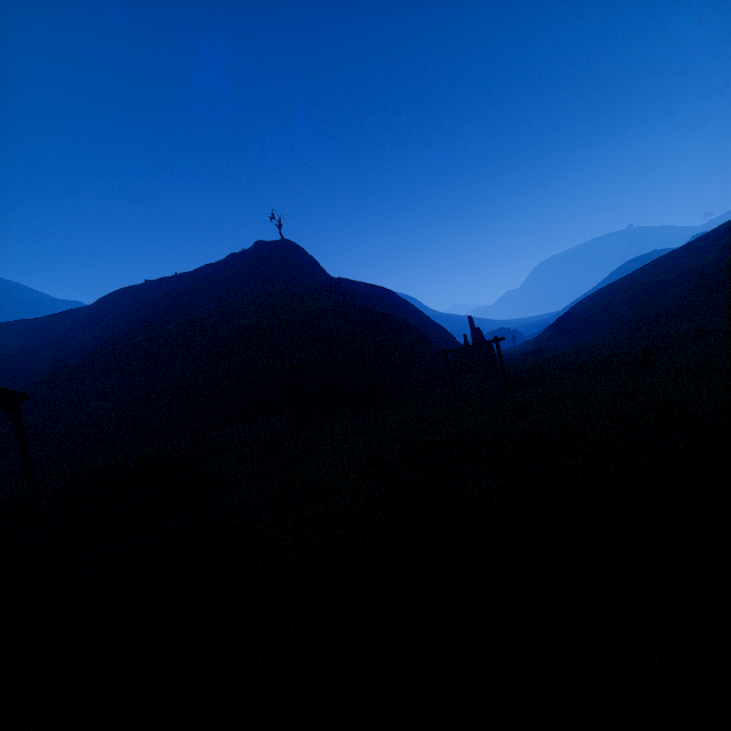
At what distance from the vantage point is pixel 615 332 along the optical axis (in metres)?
30.1

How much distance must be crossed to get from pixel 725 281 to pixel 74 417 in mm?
40854

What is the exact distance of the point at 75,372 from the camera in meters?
26.8

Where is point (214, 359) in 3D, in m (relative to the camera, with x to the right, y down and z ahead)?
(-9.80, -0.41, 23.67)

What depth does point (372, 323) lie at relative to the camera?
24641 millimetres

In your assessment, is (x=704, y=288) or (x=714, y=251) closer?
(x=704, y=288)

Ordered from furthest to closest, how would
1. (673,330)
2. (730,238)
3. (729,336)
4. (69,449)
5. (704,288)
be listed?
(730,238) > (704,288) > (673,330) > (69,449) > (729,336)

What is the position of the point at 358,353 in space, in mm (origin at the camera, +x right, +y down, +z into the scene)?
(-409, -661, 20156)

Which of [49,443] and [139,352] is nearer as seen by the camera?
[49,443]

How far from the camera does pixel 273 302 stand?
31.5m

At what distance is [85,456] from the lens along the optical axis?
16.5 meters

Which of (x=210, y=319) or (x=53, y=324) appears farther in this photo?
(x=53, y=324)

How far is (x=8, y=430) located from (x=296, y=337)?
1773 cm

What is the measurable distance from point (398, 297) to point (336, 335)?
2301 centimetres

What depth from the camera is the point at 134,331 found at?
34.1 m

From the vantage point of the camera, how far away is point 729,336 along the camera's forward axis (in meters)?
15.7

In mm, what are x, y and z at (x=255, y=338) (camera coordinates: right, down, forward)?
(-7153, -1742, 23719)

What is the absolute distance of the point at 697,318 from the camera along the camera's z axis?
21.2m

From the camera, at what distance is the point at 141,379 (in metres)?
25.8

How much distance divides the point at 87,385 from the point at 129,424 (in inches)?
447

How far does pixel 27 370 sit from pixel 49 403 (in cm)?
1554

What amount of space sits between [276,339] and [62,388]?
52.7 ft

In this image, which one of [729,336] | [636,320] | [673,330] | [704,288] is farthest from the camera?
[636,320]
